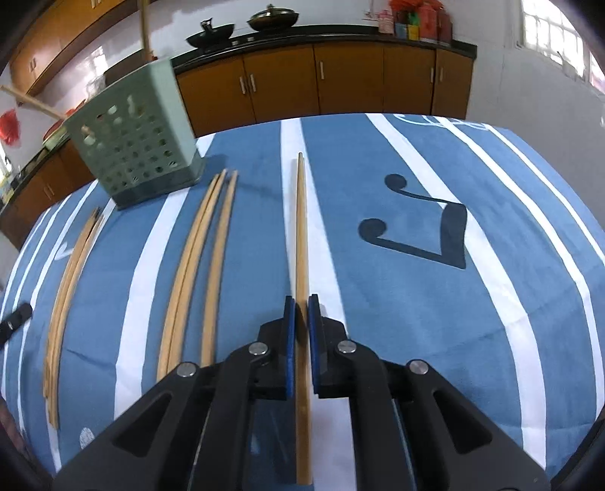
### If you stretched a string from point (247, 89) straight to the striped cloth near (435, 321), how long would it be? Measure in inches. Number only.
53.4

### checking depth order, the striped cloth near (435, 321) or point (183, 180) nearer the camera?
striped cloth near (435, 321)

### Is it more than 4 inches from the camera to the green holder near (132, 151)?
Yes

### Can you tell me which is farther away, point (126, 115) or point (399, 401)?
point (126, 115)

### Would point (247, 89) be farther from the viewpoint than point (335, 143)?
Yes

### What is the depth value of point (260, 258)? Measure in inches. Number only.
6.3

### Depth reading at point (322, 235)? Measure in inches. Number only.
6.6

